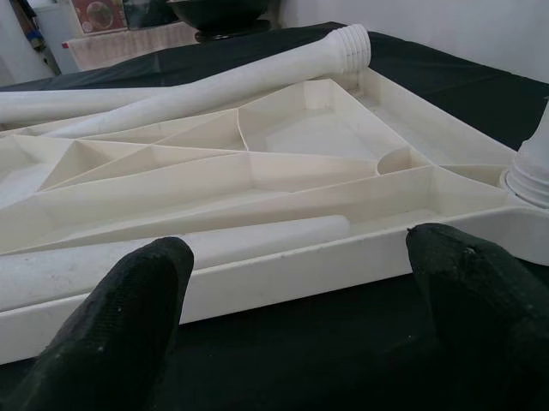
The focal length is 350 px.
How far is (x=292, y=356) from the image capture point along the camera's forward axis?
156 millimetres

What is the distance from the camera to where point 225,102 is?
377mm

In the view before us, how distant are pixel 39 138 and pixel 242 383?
1.134ft

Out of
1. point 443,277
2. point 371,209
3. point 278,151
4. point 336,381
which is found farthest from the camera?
point 278,151

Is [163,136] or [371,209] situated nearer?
[371,209]

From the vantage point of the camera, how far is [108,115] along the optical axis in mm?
366

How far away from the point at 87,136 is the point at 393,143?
0.31 meters

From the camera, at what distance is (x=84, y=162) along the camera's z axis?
0.32m

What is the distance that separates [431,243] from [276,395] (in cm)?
10.1

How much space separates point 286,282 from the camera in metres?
0.17

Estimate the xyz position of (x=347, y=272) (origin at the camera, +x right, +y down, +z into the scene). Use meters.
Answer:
(0.034, 0.033, 0.168)

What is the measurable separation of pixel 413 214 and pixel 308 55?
9.68 inches

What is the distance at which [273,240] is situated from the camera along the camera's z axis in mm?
175

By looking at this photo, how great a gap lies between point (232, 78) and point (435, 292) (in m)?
0.34

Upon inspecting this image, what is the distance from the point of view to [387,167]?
0.23 metres

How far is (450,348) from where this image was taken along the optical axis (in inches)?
3.06

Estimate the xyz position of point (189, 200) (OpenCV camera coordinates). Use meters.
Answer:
(-0.067, -0.004, 0.264)

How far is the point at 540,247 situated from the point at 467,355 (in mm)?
132

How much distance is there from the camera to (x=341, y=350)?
157 millimetres

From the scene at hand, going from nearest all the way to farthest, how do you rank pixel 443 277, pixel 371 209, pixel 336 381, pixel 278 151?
pixel 443 277
pixel 336 381
pixel 371 209
pixel 278 151

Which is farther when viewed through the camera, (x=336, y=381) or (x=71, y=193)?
(x=71, y=193)

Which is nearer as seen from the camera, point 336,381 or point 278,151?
point 336,381

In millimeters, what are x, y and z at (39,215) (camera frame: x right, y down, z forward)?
(-169, 7, 243)
